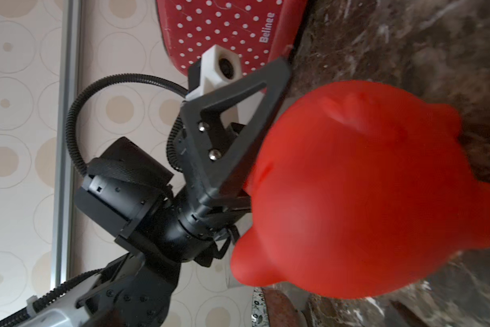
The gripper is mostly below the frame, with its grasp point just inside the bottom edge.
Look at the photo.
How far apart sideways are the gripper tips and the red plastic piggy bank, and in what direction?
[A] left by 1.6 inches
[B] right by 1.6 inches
B
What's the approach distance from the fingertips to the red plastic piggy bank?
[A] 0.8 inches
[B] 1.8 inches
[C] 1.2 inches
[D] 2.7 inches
A
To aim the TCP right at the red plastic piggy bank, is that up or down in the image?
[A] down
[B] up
B
